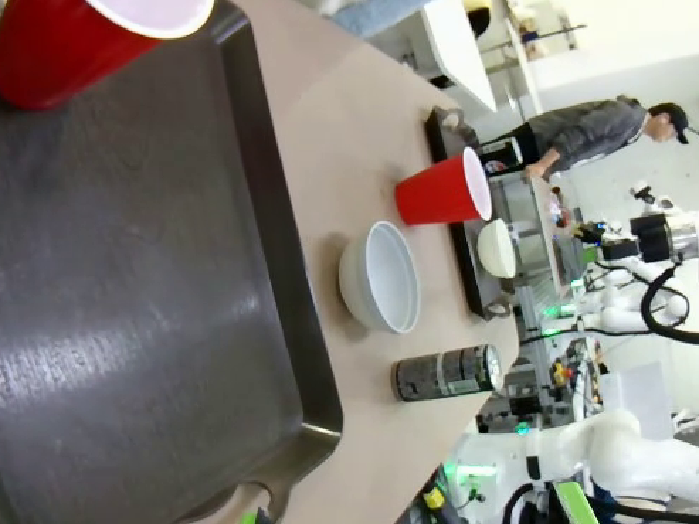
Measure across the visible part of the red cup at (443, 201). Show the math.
Physical span ≈ 7.2 cm
Edge pixels: (440, 164), (445, 223)
Span in pixels = √((445 - 440)² + (223 - 164)²) = 59 px
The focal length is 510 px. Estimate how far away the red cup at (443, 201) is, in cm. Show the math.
Distance from the camera = focal length · physical span / span in pixels = 510 · 7.2 / 59 = 62.2 cm
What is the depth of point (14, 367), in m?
0.216
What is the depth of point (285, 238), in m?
0.406
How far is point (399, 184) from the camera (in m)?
0.651
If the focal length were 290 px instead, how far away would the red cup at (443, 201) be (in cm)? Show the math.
Distance from the camera = focal length · physical span / span in pixels = 290 · 7.2 / 59 = 35.4 cm
